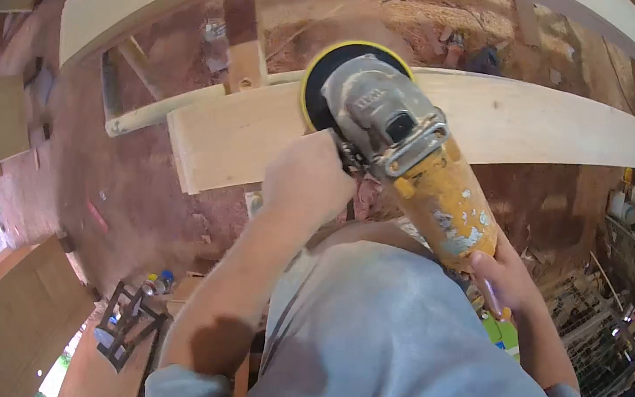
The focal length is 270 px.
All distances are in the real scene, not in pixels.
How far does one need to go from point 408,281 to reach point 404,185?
0.355 ft

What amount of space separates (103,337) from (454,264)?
69.50 inches

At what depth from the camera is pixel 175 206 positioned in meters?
1.37

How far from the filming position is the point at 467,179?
0.28 m

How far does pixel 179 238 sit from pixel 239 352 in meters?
1.38

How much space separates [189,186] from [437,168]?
396 millimetres

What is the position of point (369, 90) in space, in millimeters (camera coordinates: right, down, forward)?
(56, -117, 274)

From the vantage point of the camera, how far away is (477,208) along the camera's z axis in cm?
28.5

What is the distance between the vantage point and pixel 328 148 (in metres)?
0.28

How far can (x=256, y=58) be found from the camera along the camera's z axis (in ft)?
1.30

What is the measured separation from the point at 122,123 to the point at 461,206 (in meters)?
0.66

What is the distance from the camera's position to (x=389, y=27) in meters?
1.00

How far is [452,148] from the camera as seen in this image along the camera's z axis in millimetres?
266

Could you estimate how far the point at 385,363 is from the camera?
0.18 m

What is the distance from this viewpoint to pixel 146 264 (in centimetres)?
151.3

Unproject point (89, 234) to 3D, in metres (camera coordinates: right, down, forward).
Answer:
(-1.616, 0.208, 1.403)

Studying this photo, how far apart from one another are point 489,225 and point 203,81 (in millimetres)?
1206

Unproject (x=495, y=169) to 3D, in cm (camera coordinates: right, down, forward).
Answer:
(99.2, -18.4, 127.3)
